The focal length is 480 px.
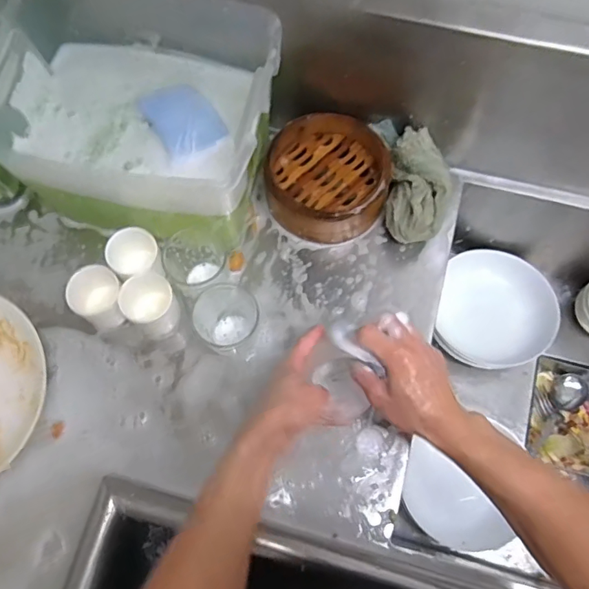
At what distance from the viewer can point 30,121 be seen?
60.4cm

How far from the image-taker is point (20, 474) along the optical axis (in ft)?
1.80

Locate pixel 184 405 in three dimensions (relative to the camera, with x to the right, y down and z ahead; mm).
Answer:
(-140, 142, 597)

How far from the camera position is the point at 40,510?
1.757 feet

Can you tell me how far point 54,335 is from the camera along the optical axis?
2.002 feet

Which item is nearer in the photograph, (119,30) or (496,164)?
(119,30)

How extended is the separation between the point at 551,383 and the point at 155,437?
680 millimetres

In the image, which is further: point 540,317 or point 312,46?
point 540,317

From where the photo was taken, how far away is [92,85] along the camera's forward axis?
0.63m

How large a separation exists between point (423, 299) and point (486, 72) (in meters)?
0.28

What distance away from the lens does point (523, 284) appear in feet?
2.58

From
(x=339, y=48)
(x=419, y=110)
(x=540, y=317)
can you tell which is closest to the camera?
(x=339, y=48)

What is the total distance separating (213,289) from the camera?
58.8 cm

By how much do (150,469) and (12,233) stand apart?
0.39 m

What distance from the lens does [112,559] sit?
1.633 ft

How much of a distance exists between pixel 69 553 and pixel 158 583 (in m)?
0.25

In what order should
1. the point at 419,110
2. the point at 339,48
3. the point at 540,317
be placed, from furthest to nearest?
the point at 540,317 > the point at 419,110 > the point at 339,48

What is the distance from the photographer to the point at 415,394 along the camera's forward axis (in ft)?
1.52

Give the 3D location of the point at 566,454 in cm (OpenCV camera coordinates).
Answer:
(45.9, 27.3, 81.3)

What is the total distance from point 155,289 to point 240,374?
151 millimetres

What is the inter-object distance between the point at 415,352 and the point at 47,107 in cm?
53.8

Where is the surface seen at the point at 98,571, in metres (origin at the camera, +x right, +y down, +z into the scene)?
(-0.210, 0.297, 0.486)

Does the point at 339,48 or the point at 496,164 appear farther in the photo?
the point at 496,164
